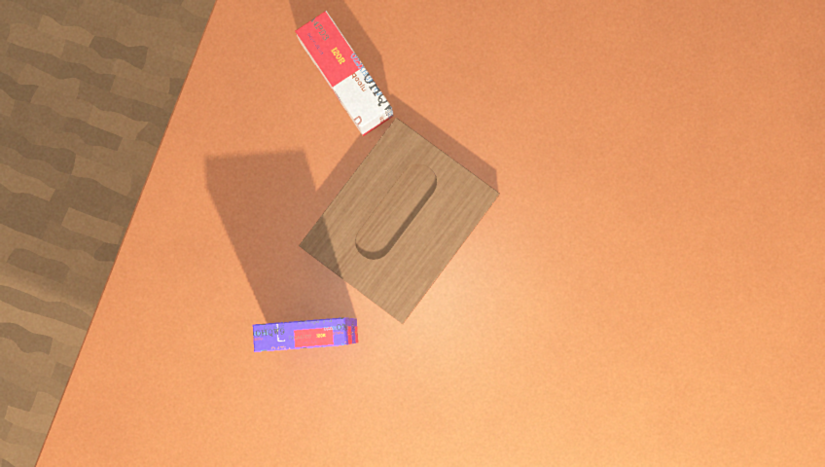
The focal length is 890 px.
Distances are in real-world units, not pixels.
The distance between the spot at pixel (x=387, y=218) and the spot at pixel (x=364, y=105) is 8.1 cm.
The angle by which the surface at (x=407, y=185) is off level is 0°.
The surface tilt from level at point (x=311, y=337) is 0°.
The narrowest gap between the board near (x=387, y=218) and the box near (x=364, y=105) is 0.5 cm.
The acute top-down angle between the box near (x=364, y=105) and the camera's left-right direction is 56°.
